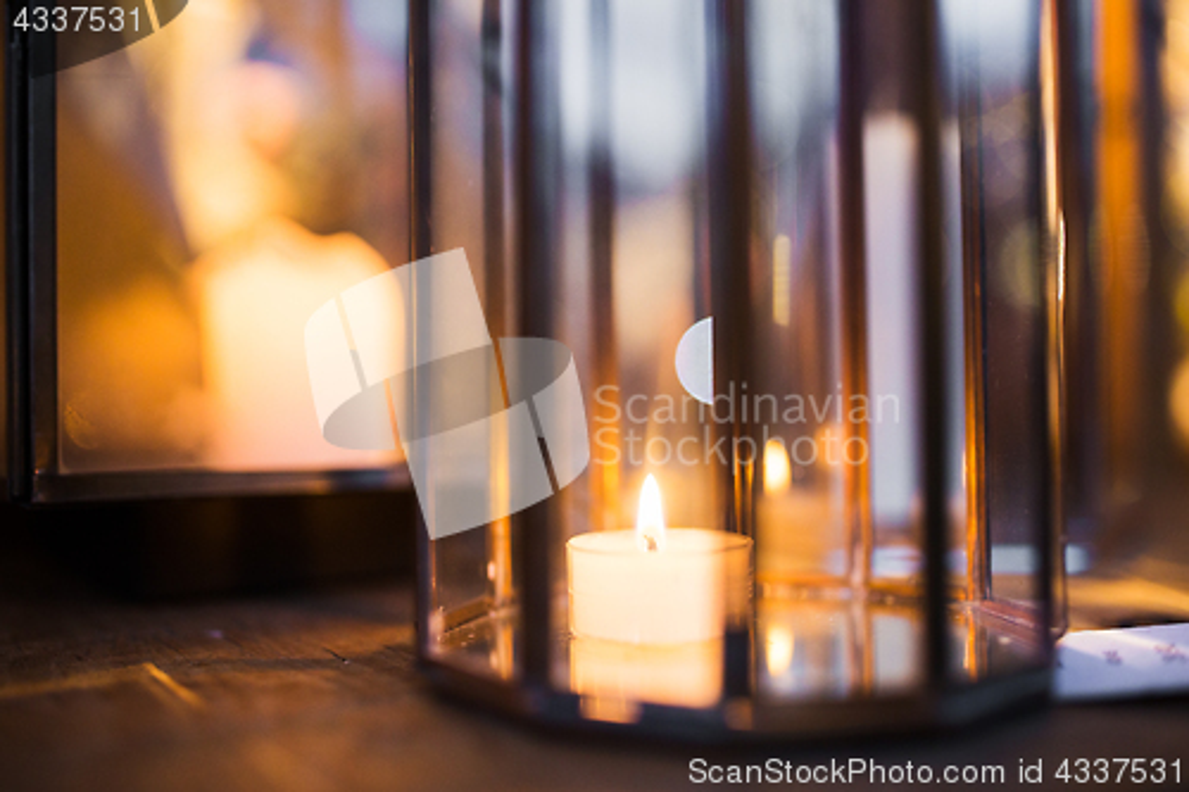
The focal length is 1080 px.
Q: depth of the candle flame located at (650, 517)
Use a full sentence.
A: The scene depth at the candle flame located at (650, 517) is 0.242 m.
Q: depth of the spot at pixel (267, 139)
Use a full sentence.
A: The camera sees the spot at pixel (267, 139) at a depth of 0.293 m.
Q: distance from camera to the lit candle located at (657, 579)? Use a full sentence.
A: The depth of the lit candle located at (657, 579) is 0.219 m.
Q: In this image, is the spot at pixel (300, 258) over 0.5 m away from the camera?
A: No.
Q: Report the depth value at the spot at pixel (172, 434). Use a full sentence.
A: The range from the camera to the spot at pixel (172, 434) is 0.283 m.
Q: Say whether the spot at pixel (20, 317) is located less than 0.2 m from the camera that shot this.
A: No.
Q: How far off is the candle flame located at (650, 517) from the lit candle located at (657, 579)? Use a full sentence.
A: As the crow flies, the lit candle located at (657, 579) to the candle flame located at (650, 517) is 0.026 m.
